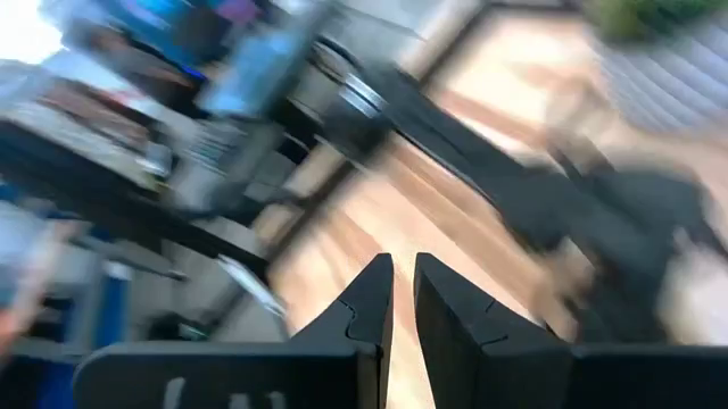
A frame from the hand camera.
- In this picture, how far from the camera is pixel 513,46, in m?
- 0.660 m
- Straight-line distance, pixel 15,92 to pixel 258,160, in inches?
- 155.9 in
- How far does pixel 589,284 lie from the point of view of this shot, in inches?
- 9.8 in
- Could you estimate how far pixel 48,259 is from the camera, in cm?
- 243.7 cm
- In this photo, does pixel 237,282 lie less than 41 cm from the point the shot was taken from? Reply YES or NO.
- NO
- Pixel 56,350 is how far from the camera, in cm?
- 196.0 cm
